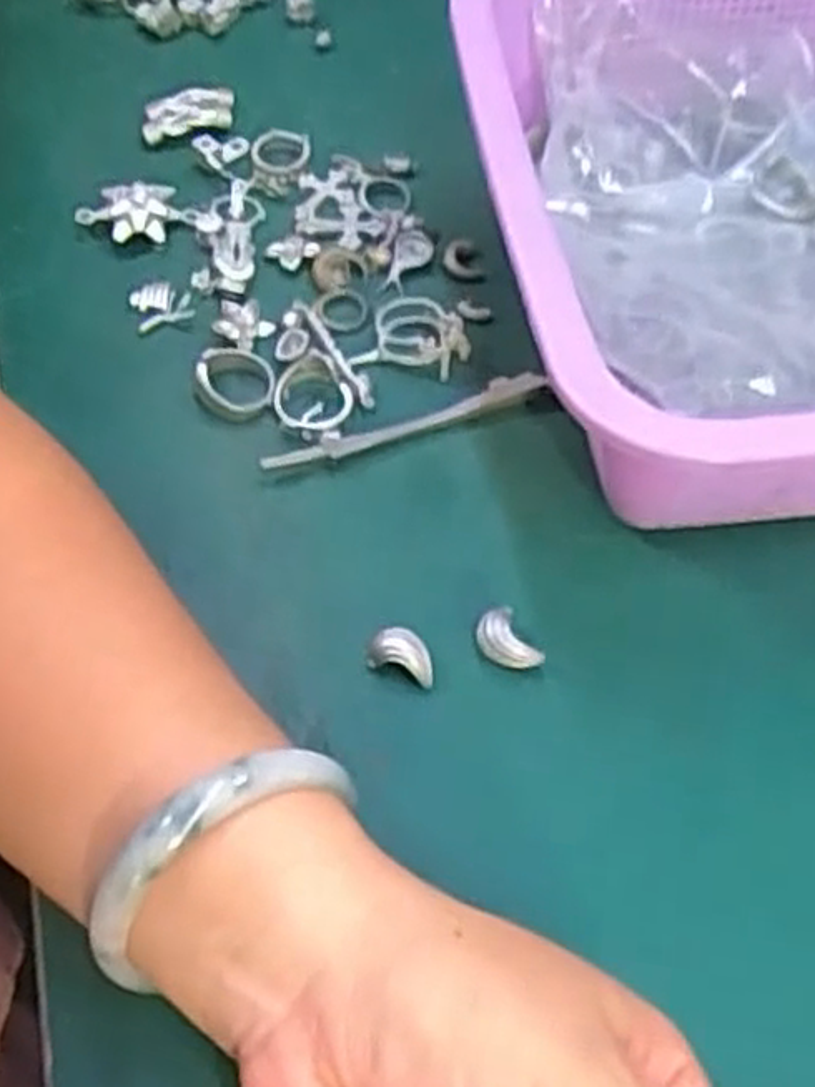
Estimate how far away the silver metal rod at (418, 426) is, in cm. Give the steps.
Opposite edges: (265, 471), (546, 378)
Actual size: about 9.6 cm
Apparent size = sqrt((546 - 265)^2 + (471 - 378)^2) = 296 px
Focal length: about 1190 px
Depth = focal length * actual size / apparent size = 1190 * 9.6 / 296 = 38.6 cm
